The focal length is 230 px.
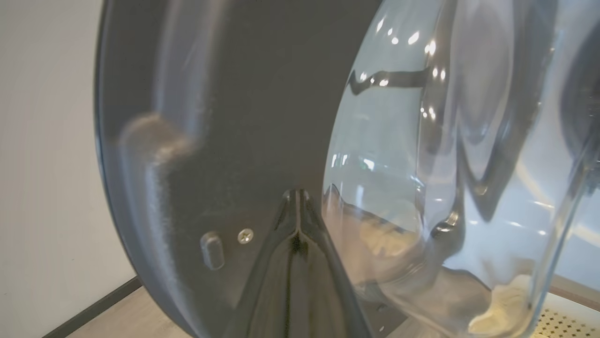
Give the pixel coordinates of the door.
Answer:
[244, 117]

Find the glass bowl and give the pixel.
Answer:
(446, 141)

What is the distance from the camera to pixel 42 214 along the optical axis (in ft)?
1.578
